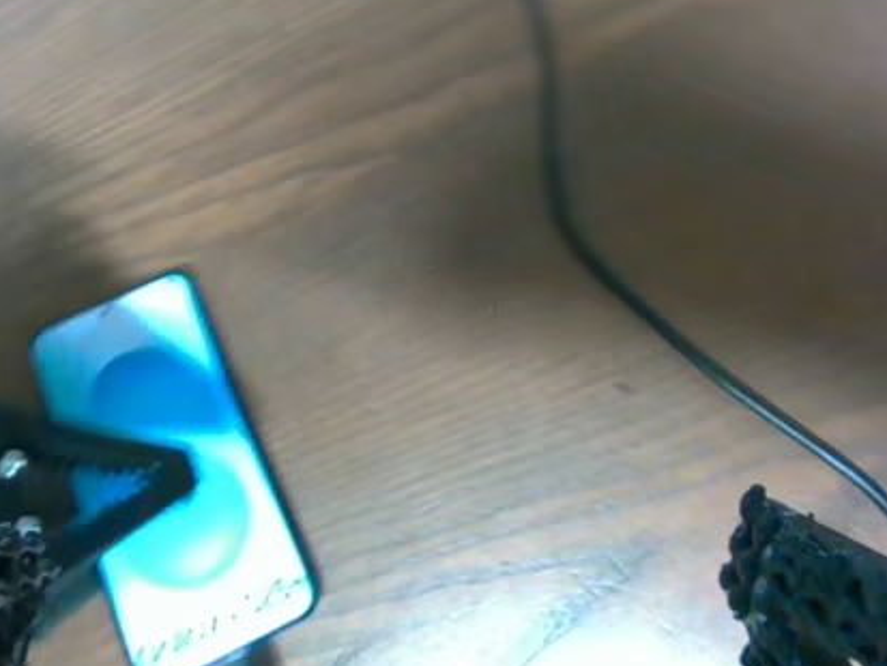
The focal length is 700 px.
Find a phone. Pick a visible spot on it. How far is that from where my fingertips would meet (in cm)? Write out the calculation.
Where the fingertips would meet: at (363, 579), depth ≈ 9.5 cm
Phone: at (207, 574), depth ≈ 27.9 cm
Ahead = object depth − fingertip depth = 27.9 − 9.5 = 18.4 cm
Right of the fingertips ≈ -6.3 cm
Down from the fingertips ≈ 6.6 cm
Total distance = √(ahead² + right² + down²) = √(18.4² + (-6.3)² + 6.6²) = 20.5 cm
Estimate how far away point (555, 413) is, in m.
0.262
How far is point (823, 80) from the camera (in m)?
0.258
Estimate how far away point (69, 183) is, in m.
0.352
